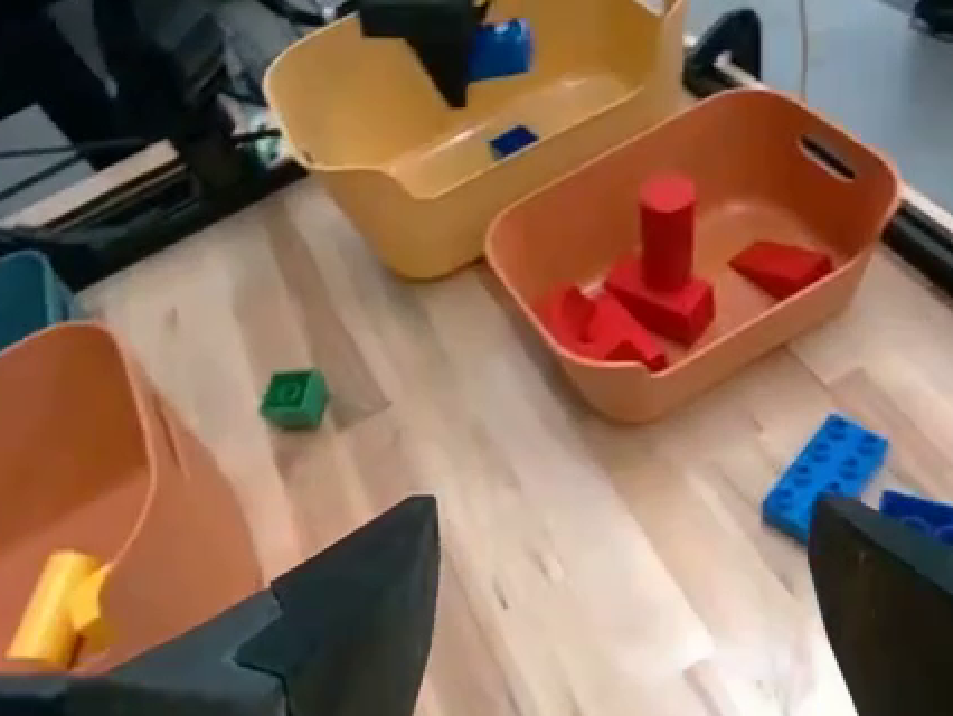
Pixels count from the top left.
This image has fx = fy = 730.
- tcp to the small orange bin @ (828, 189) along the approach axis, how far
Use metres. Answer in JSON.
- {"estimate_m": 0.350}
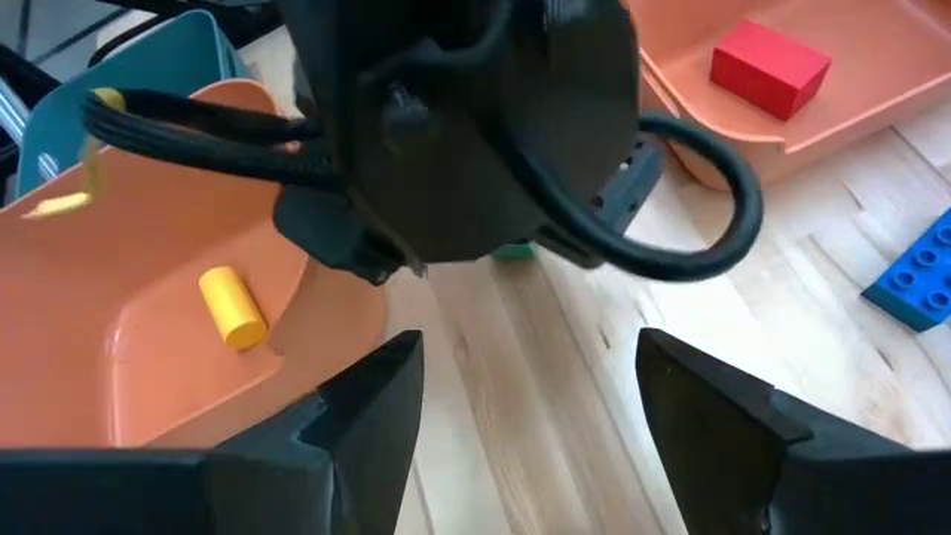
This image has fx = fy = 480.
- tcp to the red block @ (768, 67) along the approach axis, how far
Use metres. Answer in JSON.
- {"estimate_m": 0.225}
